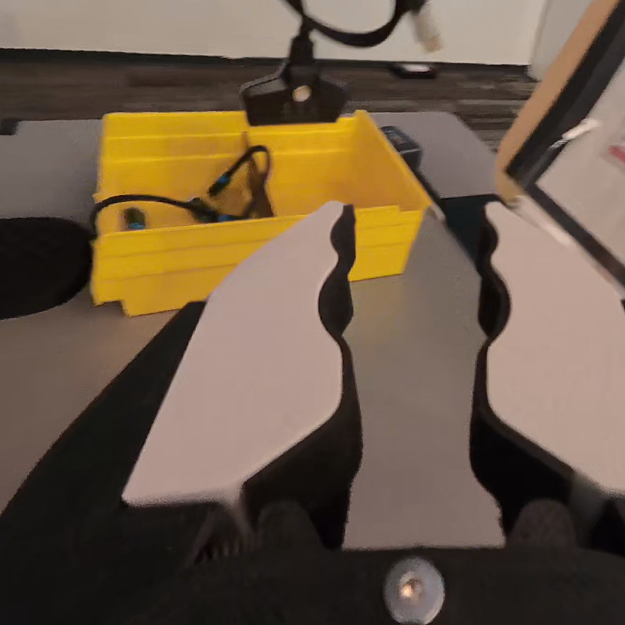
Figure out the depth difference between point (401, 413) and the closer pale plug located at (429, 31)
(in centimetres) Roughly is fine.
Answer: around 8 cm
